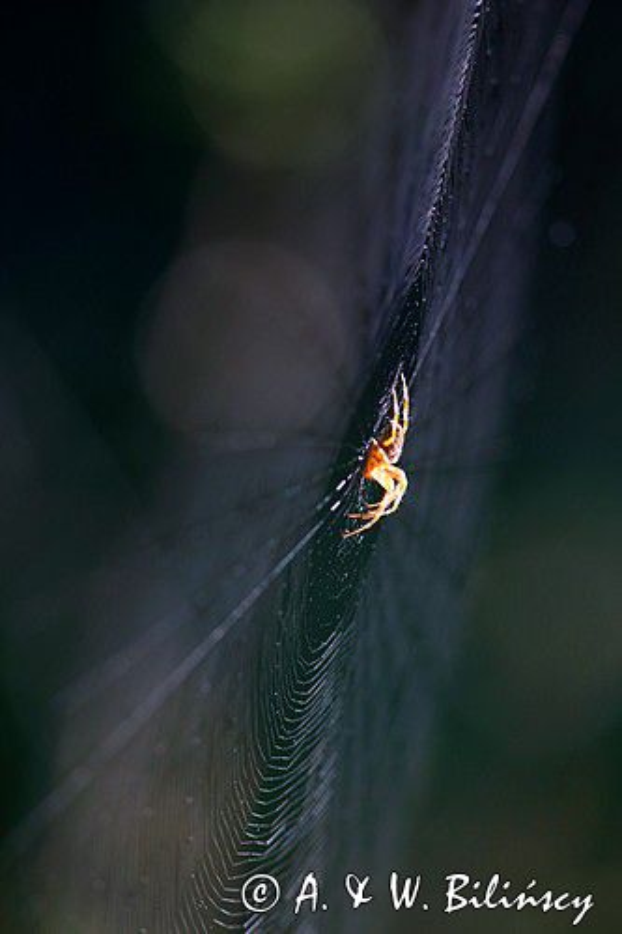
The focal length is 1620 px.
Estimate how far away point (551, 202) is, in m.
0.26
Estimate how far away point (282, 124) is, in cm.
21.2
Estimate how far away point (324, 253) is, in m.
0.22
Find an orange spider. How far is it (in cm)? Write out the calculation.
Location: (385, 464)
Edges: (370, 527), (402, 374)
Apparent size = √((402 − 370)² + (527 − 374)²) = 156 px
Real size ≈ 2.0 cm
Distance from the camera = focal length × real size / apparent size = 1620 × 2.0 / 156 = 20.8 cm
